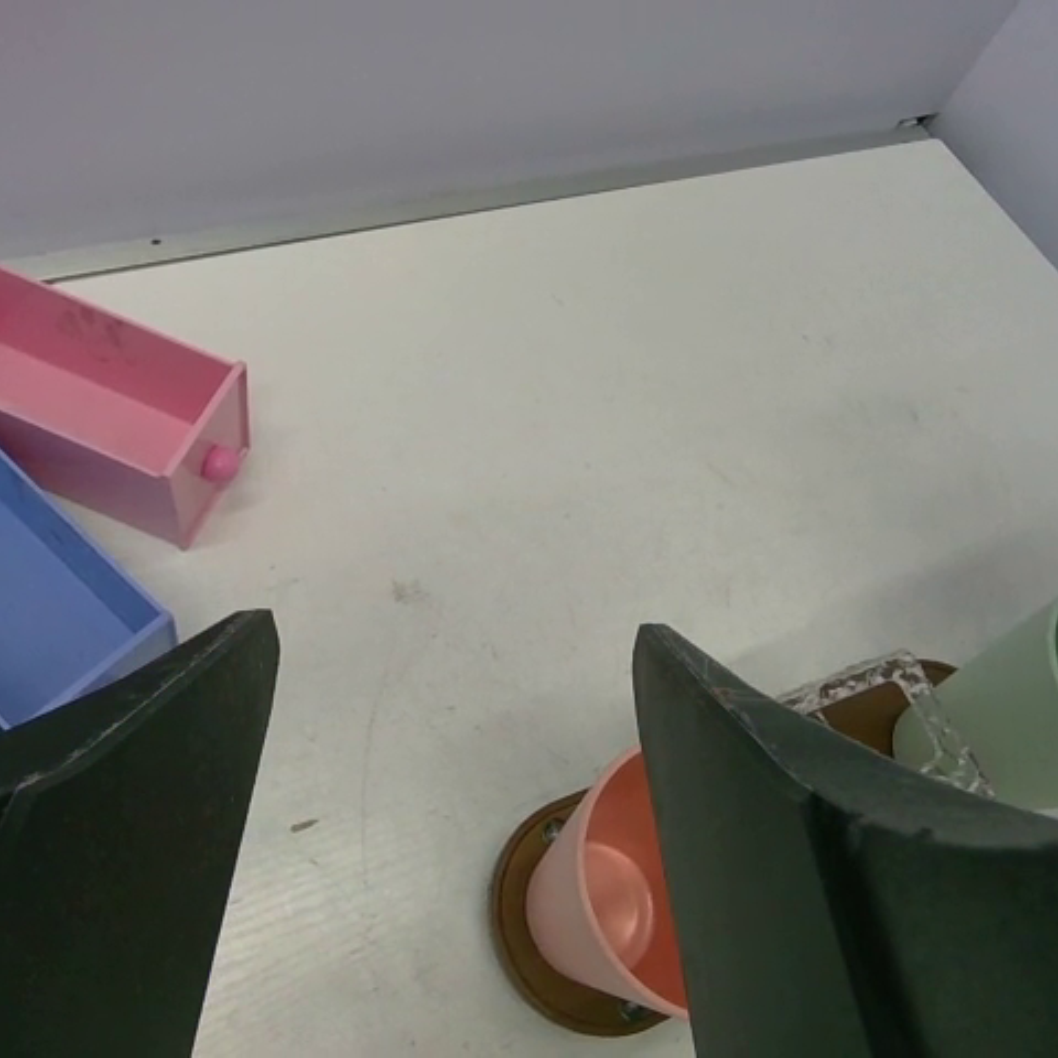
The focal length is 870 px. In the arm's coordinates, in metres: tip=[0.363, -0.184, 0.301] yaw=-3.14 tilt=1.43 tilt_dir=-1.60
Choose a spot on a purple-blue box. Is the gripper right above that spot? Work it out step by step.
Purple-blue box: pixel (3, 589)
Spot straight below the gripper: (350, 894)
Error right in the image ≈ -0.183 m
Error up in the image ≈ 0.131 m
Image right, in the arm's axes = (cos(yaw), sin(yaw)) = (cos(-3.14), sin(-3.14)) = (-1.000, -0.002)
Image up, in the arm's axes = (-sin(yaw), cos(yaw)) = (0.002, -1.000)
Move = error right × image right + error up × image up = -0.183 × (-1.000, -0.002) + 0.131 × (0.002, -1.000) = (0.183, -0.131) m
New position = tip + move = (0.363, -0.184) + (0.183, -0.131) = (0.546, -0.315) m
Length of the move = √(0.183² + (-0.131)²) = 0.225 m
Lined up (within 0.02 m)? 0.225 ≥ 0.02, so no
